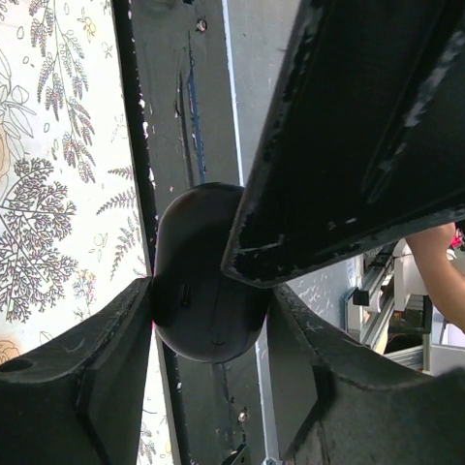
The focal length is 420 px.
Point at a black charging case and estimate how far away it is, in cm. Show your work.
Pixel: (200, 321)
Edge pixels: (204, 362), (222, 183)
Apparent size = √((222 − 204)² + (362 − 183)²) = 180 px
True size ≈ 5.9 cm
Distance = focal length × true size ÷ apparent size = 420 × 5.9 ÷ 180 = 13.8 cm
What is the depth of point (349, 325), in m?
0.728
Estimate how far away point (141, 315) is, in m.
0.120
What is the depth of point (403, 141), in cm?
7.7
